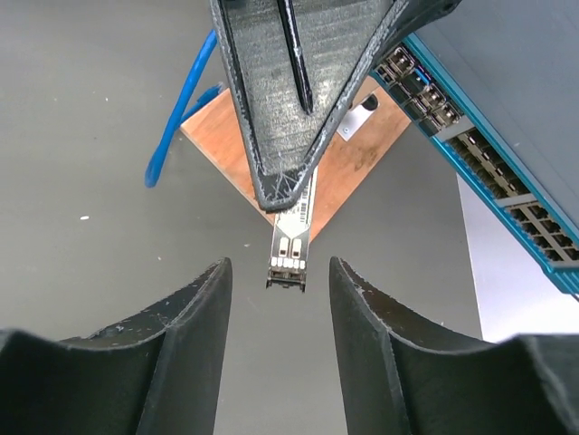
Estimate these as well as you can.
Comparing how far the spot at [478, 62] and the spot at [441, 225] are from the camera, the nearer is the spot at [478, 62].
Looking through the camera, the spot at [505, 386] is about 35 millimeters away.
Measured from the camera, the closer of the spot at [17, 142] and the spot at [567, 254] is the spot at [567, 254].
The distance from the camera to the spot at [74, 116] is 395 millimeters.
The range from the camera to the spot at [515, 89] is 221 millimeters.
